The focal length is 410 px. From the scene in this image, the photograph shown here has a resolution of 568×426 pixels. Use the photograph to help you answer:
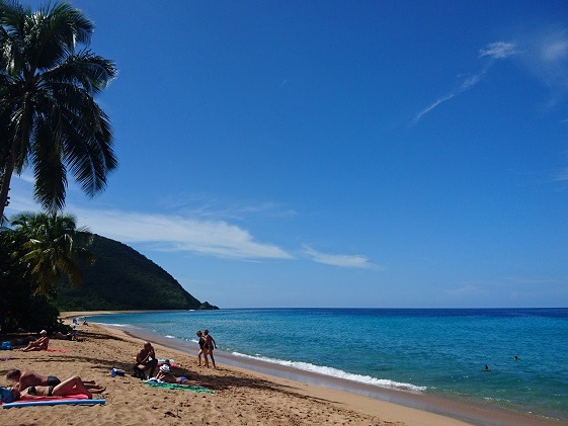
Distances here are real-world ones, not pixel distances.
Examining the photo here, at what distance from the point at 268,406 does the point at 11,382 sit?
18.6 ft

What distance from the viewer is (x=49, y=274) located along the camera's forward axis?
24.2 m

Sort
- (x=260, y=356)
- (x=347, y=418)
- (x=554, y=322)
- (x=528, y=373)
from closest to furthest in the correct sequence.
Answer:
(x=347, y=418)
(x=528, y=373)
(x=260, y=356)
(x=554, y=322)

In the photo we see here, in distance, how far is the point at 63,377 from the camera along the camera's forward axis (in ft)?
31.5

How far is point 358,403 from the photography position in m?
12.2

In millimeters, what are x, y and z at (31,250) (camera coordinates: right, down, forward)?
(-15451, 2306, 24160)

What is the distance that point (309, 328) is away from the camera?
54803 millimetres

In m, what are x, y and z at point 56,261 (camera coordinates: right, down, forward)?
(-13.88, 2.97, 24.11)

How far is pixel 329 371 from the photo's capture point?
61.2 feet

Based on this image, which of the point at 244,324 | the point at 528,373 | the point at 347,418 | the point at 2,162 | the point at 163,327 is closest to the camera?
the point at 347,418

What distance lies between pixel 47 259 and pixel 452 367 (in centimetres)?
2310

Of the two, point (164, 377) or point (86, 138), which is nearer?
point (164, 377)

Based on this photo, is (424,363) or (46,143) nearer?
(46,143)

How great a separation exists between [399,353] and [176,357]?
1444 centimetres

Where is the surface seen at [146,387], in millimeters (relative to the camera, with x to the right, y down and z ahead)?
(-3188, 4025, 9282)

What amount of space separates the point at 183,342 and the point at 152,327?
61.1ft

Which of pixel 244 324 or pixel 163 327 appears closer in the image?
pixel 163 327

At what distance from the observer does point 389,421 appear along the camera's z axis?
9920 millimetres

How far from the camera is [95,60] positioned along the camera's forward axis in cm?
1279

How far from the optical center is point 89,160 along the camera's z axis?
513 inches

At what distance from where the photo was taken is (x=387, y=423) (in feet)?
31.2

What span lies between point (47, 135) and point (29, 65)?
2.24 meters

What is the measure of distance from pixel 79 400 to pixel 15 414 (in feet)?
3.47
